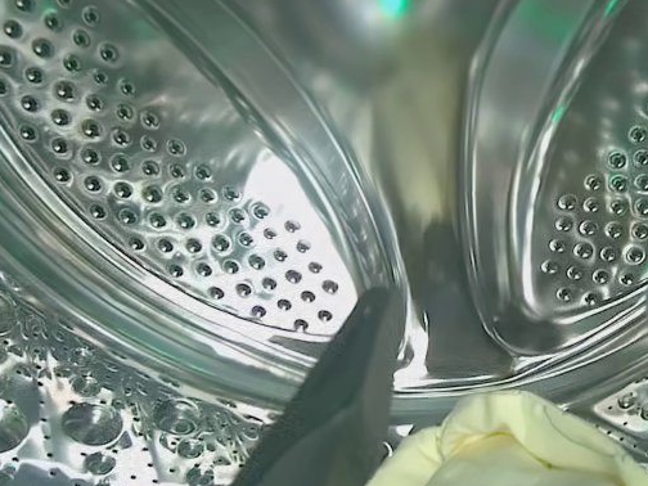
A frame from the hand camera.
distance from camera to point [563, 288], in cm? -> 34.9 centimeters
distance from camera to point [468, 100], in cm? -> 31.8 centimeters
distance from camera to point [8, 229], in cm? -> 39.3 centimeters
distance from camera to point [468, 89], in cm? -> 31.5 centimeters
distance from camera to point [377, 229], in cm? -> 35.9 centimeters
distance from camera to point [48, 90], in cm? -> 37.7 centimeters
